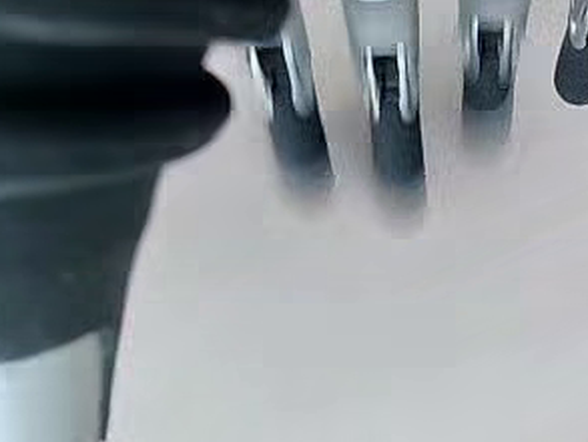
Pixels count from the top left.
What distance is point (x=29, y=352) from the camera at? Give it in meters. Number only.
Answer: 0.06
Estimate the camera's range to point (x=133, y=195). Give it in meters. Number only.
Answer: 0.06
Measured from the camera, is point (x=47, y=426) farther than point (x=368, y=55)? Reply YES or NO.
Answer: NO
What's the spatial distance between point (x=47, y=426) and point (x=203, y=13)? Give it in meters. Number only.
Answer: 0.04
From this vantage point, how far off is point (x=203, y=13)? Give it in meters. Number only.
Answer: 0.05
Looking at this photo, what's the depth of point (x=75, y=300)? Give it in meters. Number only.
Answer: 0.06
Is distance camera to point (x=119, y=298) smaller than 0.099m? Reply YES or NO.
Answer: YES
